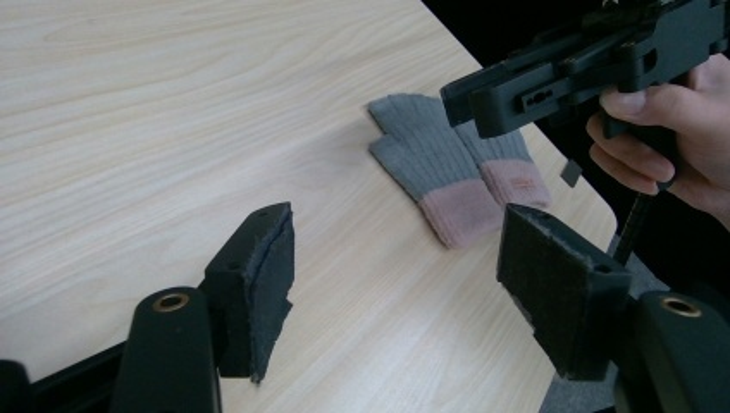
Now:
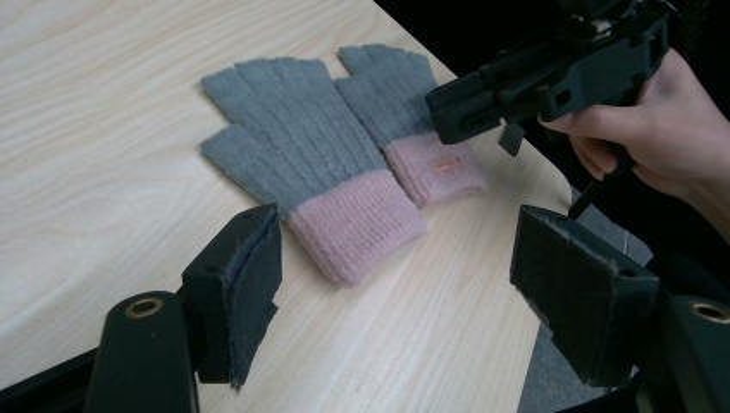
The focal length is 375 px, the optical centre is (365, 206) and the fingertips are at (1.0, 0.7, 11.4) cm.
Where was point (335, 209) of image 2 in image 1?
[450, 198]
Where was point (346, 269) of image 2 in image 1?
[458, 236]
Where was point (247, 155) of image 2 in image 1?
[396, 155]
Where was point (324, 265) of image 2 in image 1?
[442, 232]
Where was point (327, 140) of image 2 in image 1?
[444, 153]
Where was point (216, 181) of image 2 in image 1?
[375, 169]
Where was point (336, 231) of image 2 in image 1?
[452, 212]
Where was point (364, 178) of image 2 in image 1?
[467, 182]
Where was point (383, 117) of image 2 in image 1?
[479, 144]
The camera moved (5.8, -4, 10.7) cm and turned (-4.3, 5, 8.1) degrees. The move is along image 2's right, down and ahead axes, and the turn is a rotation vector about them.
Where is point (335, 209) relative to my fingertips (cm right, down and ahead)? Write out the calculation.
Same point in image 1: (450, 198)
Lens distortion: small
Without the rotation = (450, 198) rotated by (4.3, -5, -8.1) degrees = (413, 161)
Parallax in x = 413 - 335 = 78 px
Pixels from centre = 413 - 365 = 48 px
Depth = (focal length * move right - pixels from centre * move ahead) / parallax = (375 * 5.8 - 48 * 10.7) / 78 = (2175 - 513.6) / 78 = 1661.4 / 78 = 21.3 cm
Right of the camera = (x - centre x) * depth / focal length = (335 - 365) * 21.3 / 375 = -1.7 cm
Down from the camera = (y - centre y) * depth / focal length = (209 - 206) * 21.3 / 375 = 0.2 cm
Offset = (right, down, depth) - fingertips = (-1.7, 0.2, 21.3) - (1.0, 0.7, 11.4) = (-2.7, -0.5, 9.9) cm
Would the fingertips close on that exact spot? no
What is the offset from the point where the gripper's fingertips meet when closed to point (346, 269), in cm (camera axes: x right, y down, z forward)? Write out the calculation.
Same point in image 1: (458, 236)
Lens distortion: small
Without the rotation = (458, 236) rotated by (4.3, -5, -8.1) degrees = (425, 197)
Parallax in x = 425 - 346 = 79 px
Pixels from centre = 425 - 365 = 60 px
Depth = (focal length * move right - pixels from centre * move ahead) / parallax = (375 * 5.8 - 60 * 10.7) / 79 = (2175 - 642) / 79 = 1533 / 79 = 19.4 cm
Right of the camera = (x - centre x) * depth / focal length = (346 - 365) * 19.4 / 375 = -1.0 cm
Down from the camera = (y - centre y) * depth / focal length = (269 - 206) * 19.4 / 375 = 3.3 cm
Offset = (right, down, depth) - fingertips = (-1.0, 3.3, 19.4) - (1.0, 0.7, 11.4) = (-2.0, 2.6, 8.0) cm
Would the fingertips close on that exact spot? no
